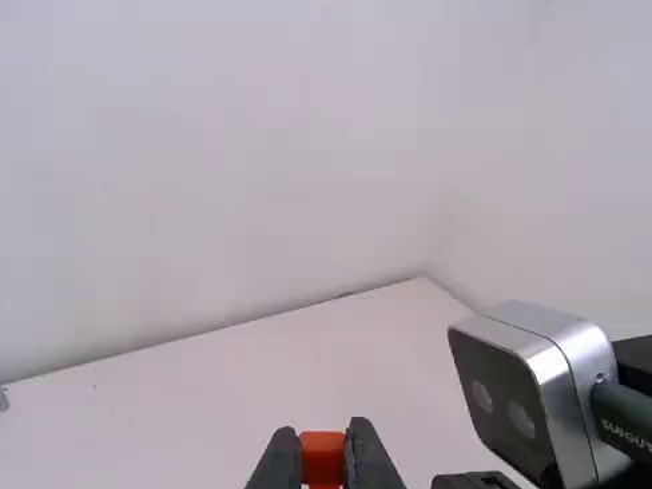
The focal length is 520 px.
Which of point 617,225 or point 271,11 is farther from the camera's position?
point 617,225

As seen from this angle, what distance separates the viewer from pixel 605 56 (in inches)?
31.52

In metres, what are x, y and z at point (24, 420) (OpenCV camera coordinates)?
(-0.274, 0.160, 0.464)

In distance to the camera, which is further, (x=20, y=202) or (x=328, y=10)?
(x=328, y=10)

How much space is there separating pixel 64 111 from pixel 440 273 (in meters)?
0.769

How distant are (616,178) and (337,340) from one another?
49.8 cm

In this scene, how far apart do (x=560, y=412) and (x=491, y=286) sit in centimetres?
87.9

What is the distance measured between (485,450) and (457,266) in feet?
1.402

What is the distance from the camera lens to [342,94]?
647 millimetres

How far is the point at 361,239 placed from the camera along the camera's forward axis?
839 millimetres

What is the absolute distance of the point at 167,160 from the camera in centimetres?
52.0

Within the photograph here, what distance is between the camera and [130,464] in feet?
1.513

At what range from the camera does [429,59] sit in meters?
0.730

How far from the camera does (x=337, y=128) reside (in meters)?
0.671

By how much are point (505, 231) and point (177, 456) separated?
0.684 metres

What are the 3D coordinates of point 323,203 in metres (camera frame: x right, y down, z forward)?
(-0.003, -0.056, 0.727)

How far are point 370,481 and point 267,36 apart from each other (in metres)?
0.526

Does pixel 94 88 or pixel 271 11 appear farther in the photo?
pixel 271 11

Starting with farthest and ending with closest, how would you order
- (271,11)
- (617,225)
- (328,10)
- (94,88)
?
(617,225) > (328,10) > (271,11) > (94,88)

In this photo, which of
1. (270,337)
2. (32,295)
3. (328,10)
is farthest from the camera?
(270,337)

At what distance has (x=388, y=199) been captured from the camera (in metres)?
0.833

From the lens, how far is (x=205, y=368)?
23.83 inches

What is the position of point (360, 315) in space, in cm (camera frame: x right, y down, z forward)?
(5.4, 11.5, 83.3)
